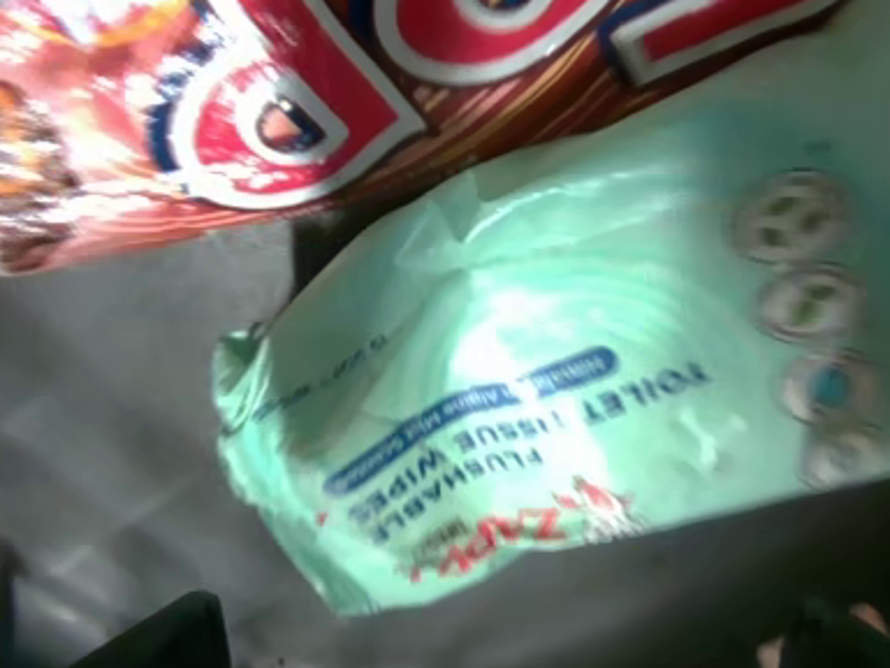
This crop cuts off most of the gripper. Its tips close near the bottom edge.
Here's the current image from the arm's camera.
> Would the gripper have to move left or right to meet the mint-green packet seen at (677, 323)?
Right, I think.
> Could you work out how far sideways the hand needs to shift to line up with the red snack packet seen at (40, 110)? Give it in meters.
Best guess: 0.058 m left.
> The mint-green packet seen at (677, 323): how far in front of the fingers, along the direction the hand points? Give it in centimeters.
2.7 cm forward.
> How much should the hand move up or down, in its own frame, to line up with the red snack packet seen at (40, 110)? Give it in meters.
The up/down move of the end effector in its own frame that lines it up with the red snack packet seen at (40, 110) is 0.060 m up.
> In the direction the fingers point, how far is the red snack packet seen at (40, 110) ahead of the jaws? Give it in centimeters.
2.9 cm more.
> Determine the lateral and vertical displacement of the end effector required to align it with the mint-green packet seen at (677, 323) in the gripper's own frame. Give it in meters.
Move the gripper 0.026 m right and 0.031 m up.
